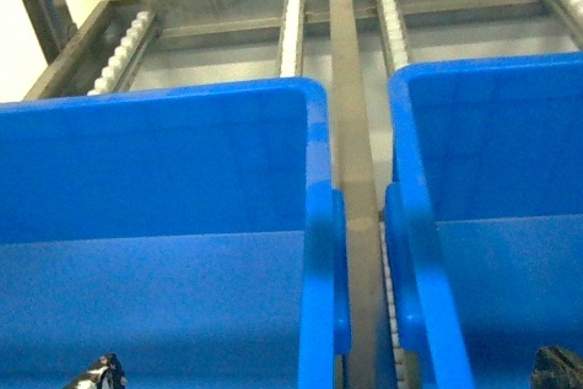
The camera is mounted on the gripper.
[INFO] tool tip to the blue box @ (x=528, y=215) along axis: 341 millimetres
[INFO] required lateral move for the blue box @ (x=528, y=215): right
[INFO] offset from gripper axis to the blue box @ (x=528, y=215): 213 millimetres to the right, 128 millimetres down
